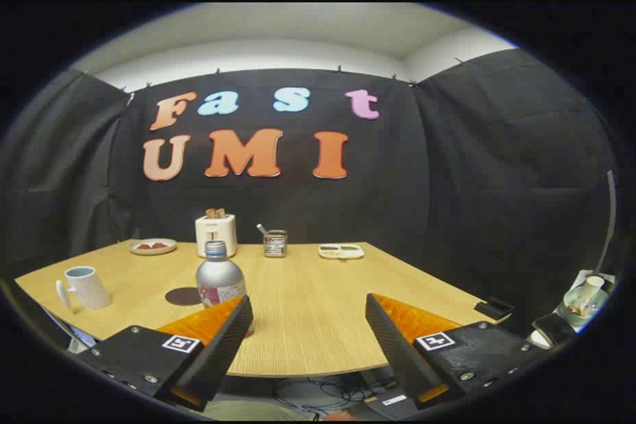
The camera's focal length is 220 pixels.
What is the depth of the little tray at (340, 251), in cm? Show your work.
Physical span ~ 16.7 cm
Opposite edges: (318, 251), (364, 251)
Span in pixels = 364 - 318 = 46 px
Distance from the camera = focal length * physical span / span in pixels = 220 * 16.7 / 46 = 79.9 cm
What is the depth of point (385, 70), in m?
0.95
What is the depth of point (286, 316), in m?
0.37
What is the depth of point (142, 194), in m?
0.94
